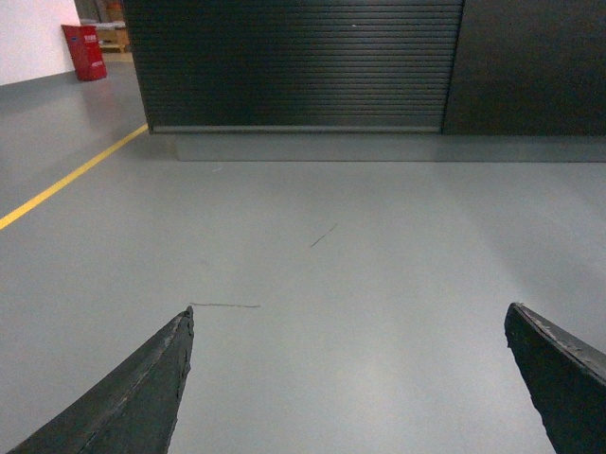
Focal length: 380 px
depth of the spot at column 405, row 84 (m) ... 1.55
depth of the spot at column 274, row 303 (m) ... 1.01
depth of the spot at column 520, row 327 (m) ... 0.09
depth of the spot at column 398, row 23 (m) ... 1.44
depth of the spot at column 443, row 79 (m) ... 1.54
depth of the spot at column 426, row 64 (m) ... 1.51
